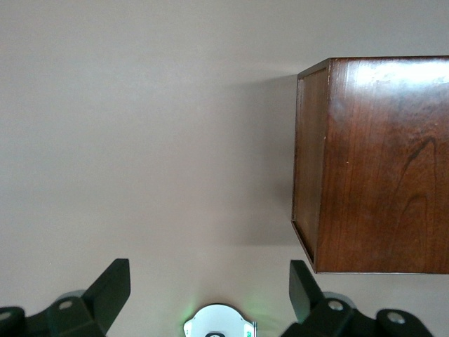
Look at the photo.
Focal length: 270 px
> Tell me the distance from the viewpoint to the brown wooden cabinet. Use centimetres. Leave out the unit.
42.2
